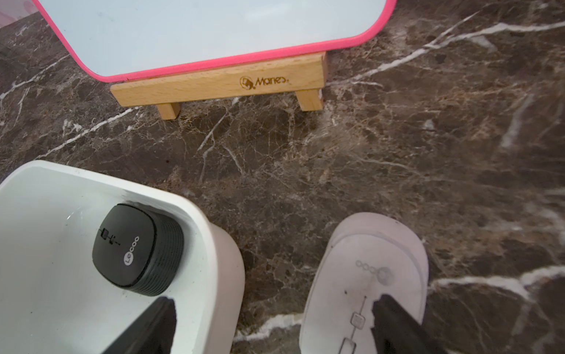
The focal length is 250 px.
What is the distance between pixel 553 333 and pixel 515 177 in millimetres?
81

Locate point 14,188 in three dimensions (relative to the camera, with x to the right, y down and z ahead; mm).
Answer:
(-245, 9, 211)

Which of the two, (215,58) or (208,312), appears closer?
(208,312)

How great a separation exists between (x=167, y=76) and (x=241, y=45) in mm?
79

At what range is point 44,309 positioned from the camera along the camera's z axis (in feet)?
0.732

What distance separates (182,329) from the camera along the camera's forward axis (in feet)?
0.625

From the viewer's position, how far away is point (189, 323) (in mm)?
191

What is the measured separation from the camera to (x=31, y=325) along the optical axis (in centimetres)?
21.3

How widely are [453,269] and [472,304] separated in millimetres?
19

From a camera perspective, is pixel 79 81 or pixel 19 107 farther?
pixel 19 107

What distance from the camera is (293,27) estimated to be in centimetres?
16.6

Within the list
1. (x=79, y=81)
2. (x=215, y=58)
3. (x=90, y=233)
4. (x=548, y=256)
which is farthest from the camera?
(x=79, y=81)

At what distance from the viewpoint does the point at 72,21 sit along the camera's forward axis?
197 millimetres

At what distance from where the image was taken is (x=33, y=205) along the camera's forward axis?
0.727 feet

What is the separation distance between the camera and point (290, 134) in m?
0.218

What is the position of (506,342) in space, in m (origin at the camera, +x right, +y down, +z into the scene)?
(0.121, 0.084, 0.143)

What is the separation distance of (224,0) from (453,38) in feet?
0.596
